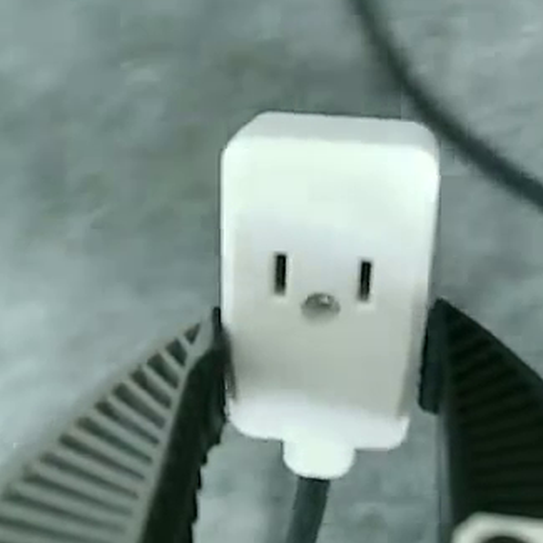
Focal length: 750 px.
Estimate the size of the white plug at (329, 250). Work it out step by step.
True size ≈ 5.7 cm
Opposite edges: (329, 116), (329, 477)
Apparent size = 477 − 116 = 361 px
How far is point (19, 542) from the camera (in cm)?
7.8
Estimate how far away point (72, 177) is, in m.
0.142
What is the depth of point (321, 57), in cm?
13.0
